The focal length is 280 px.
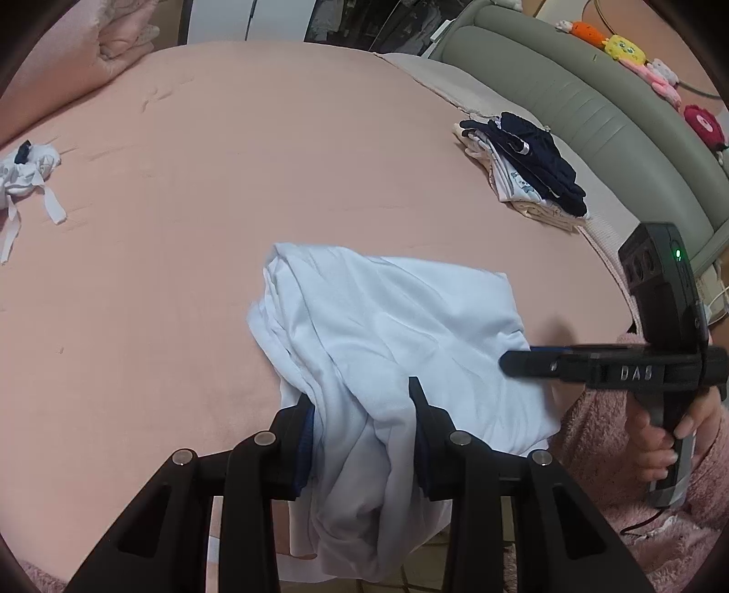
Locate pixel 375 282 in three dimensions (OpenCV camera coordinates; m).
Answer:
(0.008, -0.017, 0.161)

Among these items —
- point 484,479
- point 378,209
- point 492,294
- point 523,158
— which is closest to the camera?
point 484,479

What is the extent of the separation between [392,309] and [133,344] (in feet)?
0.572

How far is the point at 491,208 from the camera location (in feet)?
1.186

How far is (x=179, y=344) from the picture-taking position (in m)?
0.156

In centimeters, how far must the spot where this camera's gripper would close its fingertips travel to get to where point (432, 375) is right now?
5.1

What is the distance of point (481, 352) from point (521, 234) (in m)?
0.265

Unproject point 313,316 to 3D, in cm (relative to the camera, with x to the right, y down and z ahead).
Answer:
(-2.3, 0.2, 13.5)

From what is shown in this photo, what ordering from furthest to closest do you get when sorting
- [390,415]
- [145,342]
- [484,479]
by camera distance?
[145,342] → [390,415] → [484,479]

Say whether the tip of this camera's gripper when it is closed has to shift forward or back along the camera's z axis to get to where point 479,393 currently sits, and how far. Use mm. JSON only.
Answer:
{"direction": "forward", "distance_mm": 39}

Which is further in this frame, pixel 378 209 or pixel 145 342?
pixel 378 209

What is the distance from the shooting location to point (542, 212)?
0.376m

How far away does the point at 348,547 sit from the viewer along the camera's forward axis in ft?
0.305

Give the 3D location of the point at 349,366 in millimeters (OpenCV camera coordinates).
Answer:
(-5, 23, 122)

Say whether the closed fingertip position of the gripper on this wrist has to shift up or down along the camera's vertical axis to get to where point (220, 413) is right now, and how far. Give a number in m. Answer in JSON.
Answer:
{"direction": "down", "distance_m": 0.025}

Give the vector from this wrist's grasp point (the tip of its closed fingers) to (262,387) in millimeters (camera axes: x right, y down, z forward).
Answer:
(-61, 11, 31)

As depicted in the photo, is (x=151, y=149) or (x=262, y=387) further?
(x=151, y=149)

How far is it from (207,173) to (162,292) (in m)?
0.148

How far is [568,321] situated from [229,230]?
39.9 cm

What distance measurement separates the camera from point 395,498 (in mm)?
93

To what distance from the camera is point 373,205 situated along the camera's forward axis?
0.276 m

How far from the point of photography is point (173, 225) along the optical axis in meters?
0.195

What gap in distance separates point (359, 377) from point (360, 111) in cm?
48.3

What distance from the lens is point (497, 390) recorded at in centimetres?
17.7

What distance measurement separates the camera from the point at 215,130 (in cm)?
27.9

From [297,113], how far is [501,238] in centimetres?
35.2

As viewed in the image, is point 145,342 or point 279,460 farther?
point 145,342
